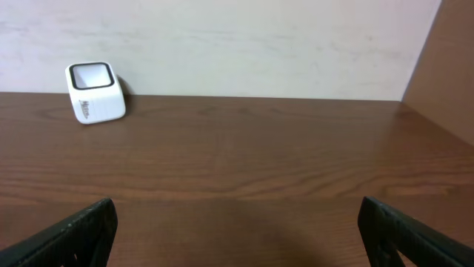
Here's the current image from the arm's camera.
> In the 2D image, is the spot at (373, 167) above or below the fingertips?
above
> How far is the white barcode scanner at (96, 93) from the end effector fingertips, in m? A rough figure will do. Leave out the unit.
0.44
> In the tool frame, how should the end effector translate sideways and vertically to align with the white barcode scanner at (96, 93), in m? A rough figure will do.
left by 0.26, down by 0.05
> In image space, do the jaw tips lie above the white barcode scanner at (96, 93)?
no
